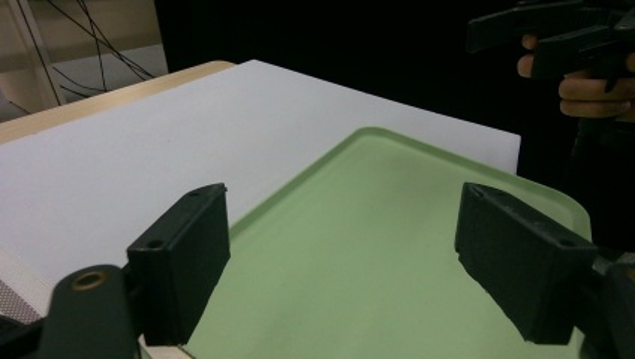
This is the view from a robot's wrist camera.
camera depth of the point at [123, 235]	273mm.
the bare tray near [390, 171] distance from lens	387mm.
